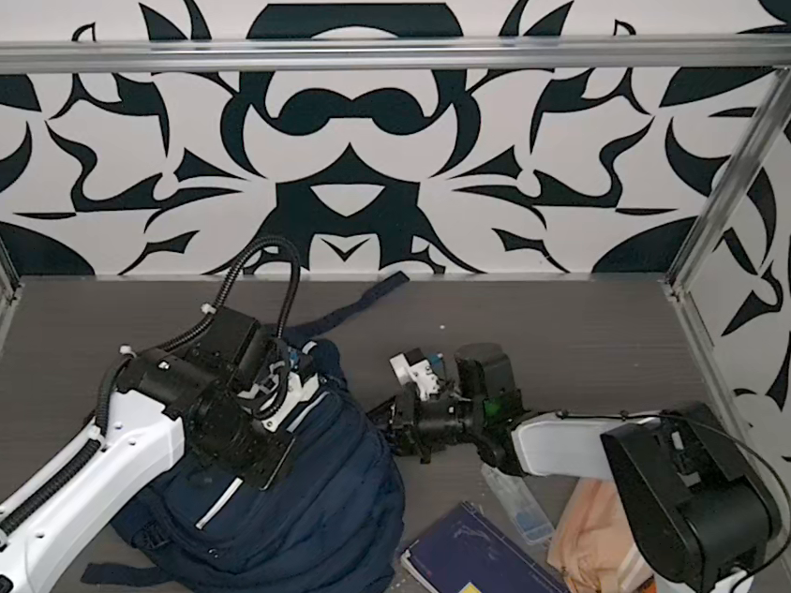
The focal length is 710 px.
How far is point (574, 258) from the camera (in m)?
1.265
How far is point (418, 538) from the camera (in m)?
0.917
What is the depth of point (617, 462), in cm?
57.8
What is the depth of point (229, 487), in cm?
83.3
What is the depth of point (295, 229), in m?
1.201
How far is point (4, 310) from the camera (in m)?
1.270
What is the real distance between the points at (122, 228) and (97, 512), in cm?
78.8
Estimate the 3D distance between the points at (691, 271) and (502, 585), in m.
0.711
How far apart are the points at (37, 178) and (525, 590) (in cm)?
94.7
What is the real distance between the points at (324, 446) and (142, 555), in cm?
26.9
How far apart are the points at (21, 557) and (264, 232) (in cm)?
82.6
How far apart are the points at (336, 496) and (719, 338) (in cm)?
78.5
